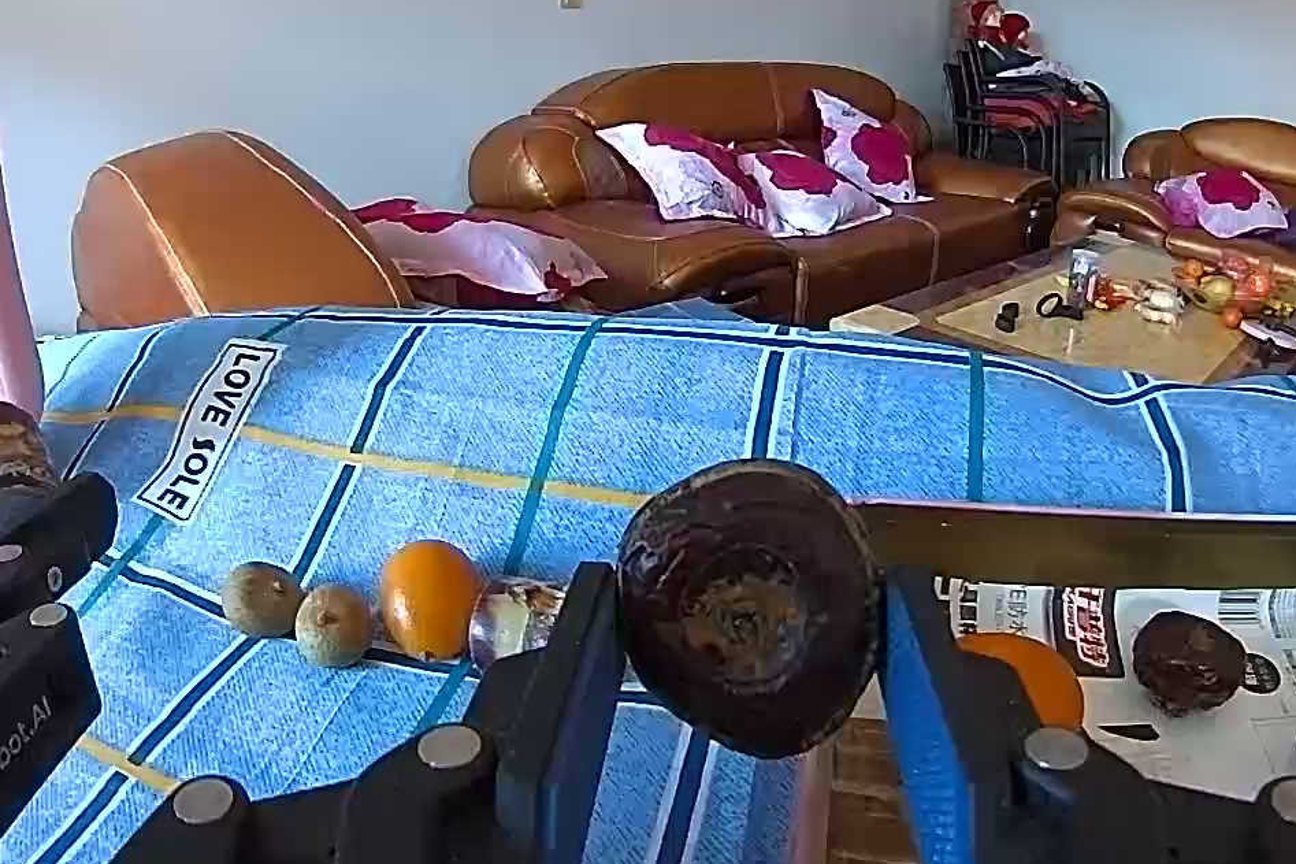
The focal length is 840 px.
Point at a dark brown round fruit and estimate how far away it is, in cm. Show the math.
Position in the image: (745, 571)
Edges: (749, 460), (749, 753)
Size in pixels = 753 - 460 = 293 px
Physical size ~ 4.0 cm
Depth = focal length * physical size / size in pixels = 840 * 4.0 / 293 = 11.5 cm
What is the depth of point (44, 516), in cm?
12.1
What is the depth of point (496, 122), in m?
2.485
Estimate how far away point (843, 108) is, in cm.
308.5
